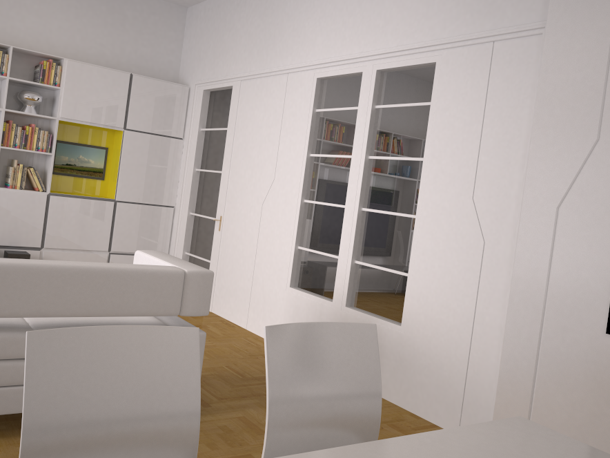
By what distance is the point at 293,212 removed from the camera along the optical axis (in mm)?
5415

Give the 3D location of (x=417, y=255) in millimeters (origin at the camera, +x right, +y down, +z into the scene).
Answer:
(769, 182, 4215)

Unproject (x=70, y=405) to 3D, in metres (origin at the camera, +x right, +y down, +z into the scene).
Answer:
(-0.59, 0.44, 1.54)

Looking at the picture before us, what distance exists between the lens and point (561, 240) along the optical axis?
3214mm

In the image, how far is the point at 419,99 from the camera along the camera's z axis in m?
4.36

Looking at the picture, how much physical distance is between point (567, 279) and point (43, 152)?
5.38 m

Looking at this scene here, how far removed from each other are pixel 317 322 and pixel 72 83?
5444 millimetres

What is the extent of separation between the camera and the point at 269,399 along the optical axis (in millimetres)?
1876

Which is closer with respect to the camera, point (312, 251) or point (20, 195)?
point (312, 251)

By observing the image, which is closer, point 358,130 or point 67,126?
point 358,130

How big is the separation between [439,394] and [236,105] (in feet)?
12.1

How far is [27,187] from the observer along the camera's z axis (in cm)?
665

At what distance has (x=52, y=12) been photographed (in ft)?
21.8

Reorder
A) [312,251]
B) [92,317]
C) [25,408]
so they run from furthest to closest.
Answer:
[312,251] → [92,317] → [25,408]

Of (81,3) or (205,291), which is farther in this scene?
(81,3)

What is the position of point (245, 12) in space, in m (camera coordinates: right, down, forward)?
(-0.63, -2.30, 6.38)

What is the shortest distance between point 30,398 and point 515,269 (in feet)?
8.75

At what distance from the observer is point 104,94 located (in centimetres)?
672

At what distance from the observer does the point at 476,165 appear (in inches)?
152

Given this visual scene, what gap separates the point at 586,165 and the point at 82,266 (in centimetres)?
259

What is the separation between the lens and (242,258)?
6051 mm

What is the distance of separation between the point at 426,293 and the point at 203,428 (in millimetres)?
1686

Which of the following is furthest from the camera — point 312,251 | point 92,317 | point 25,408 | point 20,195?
point 20,195
